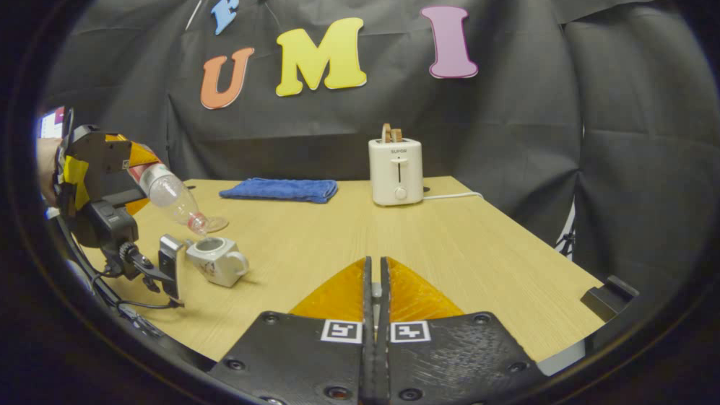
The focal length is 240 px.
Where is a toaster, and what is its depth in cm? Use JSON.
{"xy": [396, 171], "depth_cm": 56.6}
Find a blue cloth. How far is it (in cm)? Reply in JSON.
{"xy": [280, 189], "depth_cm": 68.3}
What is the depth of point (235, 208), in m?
0.582
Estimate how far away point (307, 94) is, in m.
0.840
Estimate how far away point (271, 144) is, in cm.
90.6
